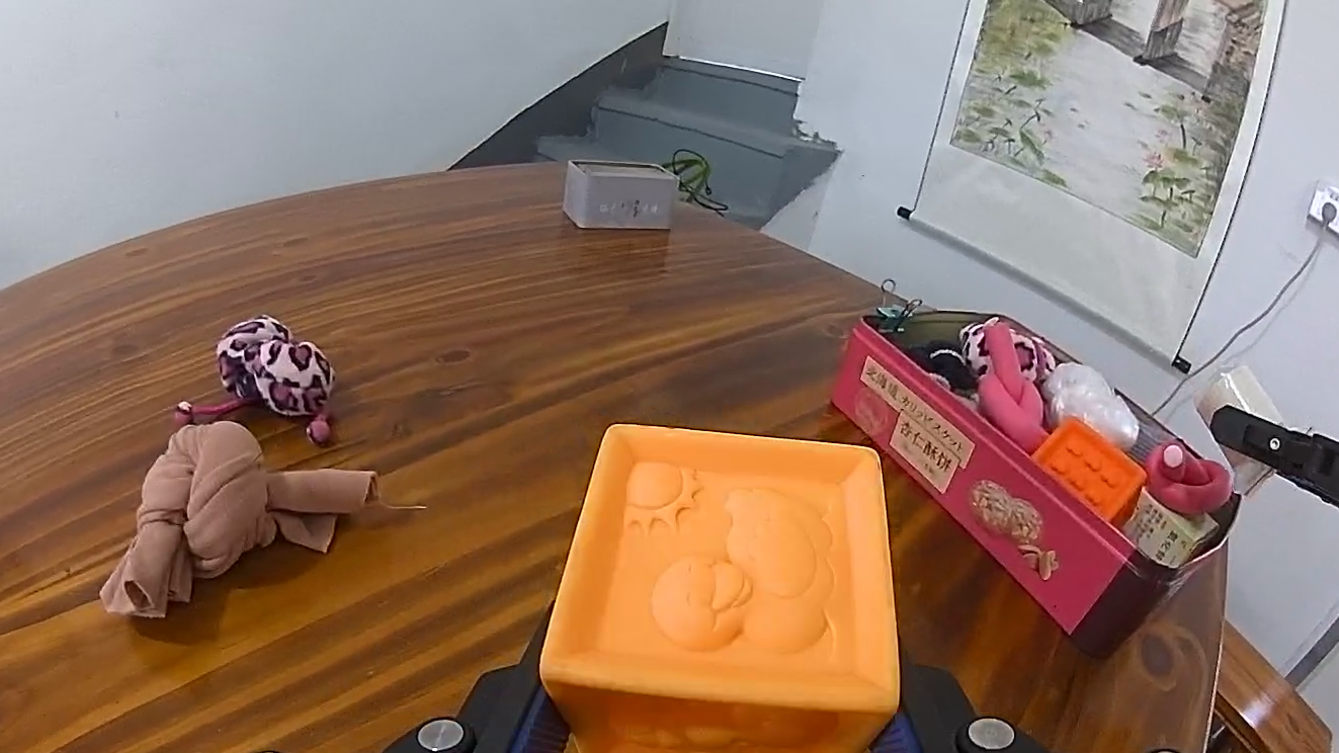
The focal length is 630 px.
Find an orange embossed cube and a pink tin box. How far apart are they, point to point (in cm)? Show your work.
Orange embossed cube: at (720, 638), depth ≈ 8.9 cm
Pink tin box: at (1069, 556), depth ≈ 25.9 cm
Gap across the image ≈ 16.8 cm
Depth gap = 25.9 − 8.9 = 17.0 cm
Straight-line distance = √(gap across the image² + depth gap²) = √(16.8² + 17.0²) = 23.9 cm
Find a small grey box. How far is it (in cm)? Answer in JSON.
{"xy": [607, 195], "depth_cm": 60.0}
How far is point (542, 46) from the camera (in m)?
1.707
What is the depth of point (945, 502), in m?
0.327
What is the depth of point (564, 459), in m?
0.303
